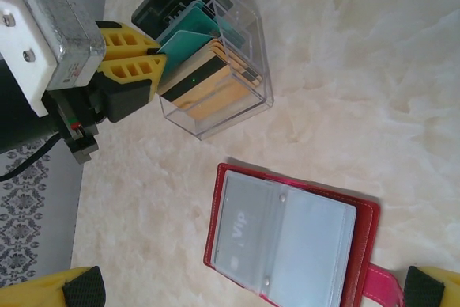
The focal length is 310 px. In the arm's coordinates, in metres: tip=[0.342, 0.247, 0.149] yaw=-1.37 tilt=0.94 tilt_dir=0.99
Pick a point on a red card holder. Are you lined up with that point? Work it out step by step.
Red card holder: at (366, 279)
Going straight down, the gripper lands at: (408, 246)
Offset right in the picture ≈ -0.028 m
Offset up in the picture ≈ -0.023 m
Picture right, in the arm's axes = (cos(yaw), sin(yaw)) = (cos(-1.37), sin(-1.37)) = (0.199, -0.980)
Picture up, in the arm's axes = (-sin(yaw), cos(yaw)) = (0.980, 0.199)
Move = offset right × picture right + offset up × picture up = -0.028 × (0.199, -0.980) + (-0.023) × (0.980, 0.199) = (-0.028, 0.023) m
New position = tip + move = (0.342, 0.247) + (-0.028, 0.023) = (0.314, 0.270) m
Distance to move = √((-0.028)² + 0.023²) = 0.036 m
Lined up (within 0.02 m)? 0.036 ≥ 0.02, so no
